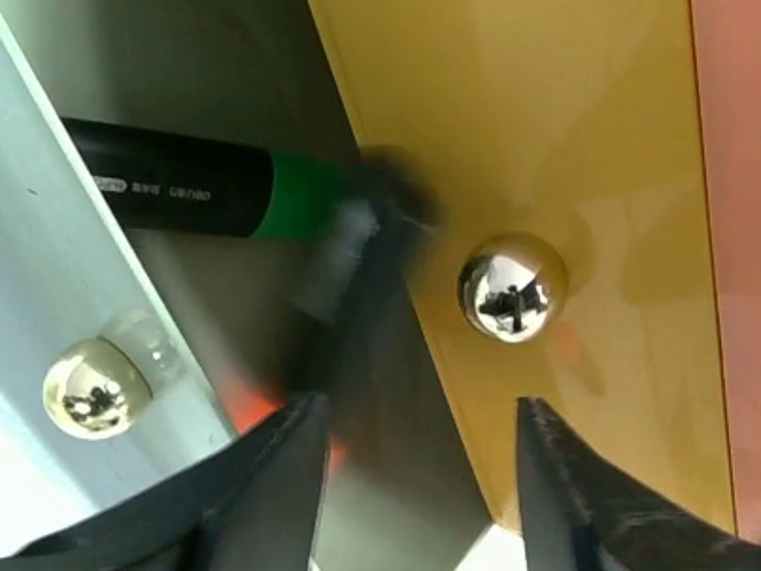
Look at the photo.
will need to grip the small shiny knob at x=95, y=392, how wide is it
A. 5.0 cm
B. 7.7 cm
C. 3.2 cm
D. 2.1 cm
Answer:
D
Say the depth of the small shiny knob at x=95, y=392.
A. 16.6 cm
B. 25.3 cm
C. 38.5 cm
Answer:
A
